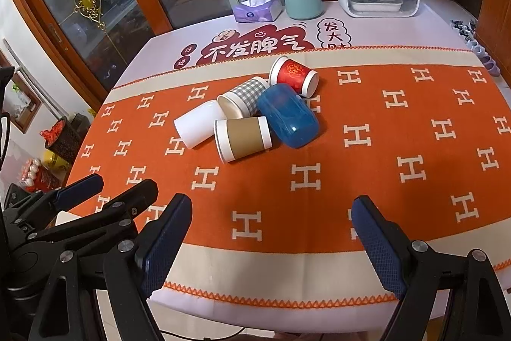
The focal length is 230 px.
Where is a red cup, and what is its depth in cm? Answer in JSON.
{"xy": [289, 72], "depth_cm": 42.0}
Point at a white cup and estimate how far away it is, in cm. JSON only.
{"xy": [194, 126], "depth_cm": 41.1}
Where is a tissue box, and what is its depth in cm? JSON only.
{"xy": [265, 12], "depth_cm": 65.1}
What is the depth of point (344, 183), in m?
0.34
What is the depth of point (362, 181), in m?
0.33
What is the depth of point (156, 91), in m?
0.59
